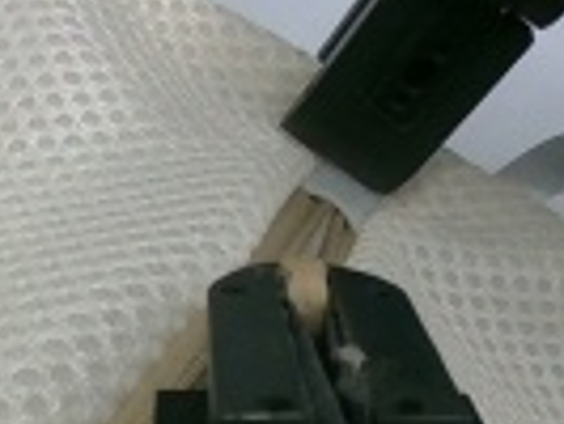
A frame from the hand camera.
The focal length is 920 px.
Estimate, in the real 3D scene, the distance from the spot at pixel column 460, row 27 to the spot at pixel column 544, row 91. I need it in centimetres. -> 14.7 cm
From where the camera sits, does the spot at pixel column 544, row 91 lie nearer than the spot at pixel column 371, row 133? (yes/no) -> no
The spot at pixel column 460, row 27 is how far from the camera, in centimetres? -> 14.7 cm
Which of the spot at pixel column 337, row 286 and the spot at pixel column 477, row 379 is at the greater distance from the camera? -> the spot at pixel column 477, row 379
Give me the depth of the spot at pixel column 506, row 417. I need it in centimetres. -> 16.7 cm
Does the spot at pixel column 345, row 184 fall at a range of less than 40 cm from the camera? (yes/no) -> yes
I'd like to know the distance between the spot at pixel column 477, row 379 and the spot at pixel column 506, row 417. I need it in centimetres. -> 0.9 cm
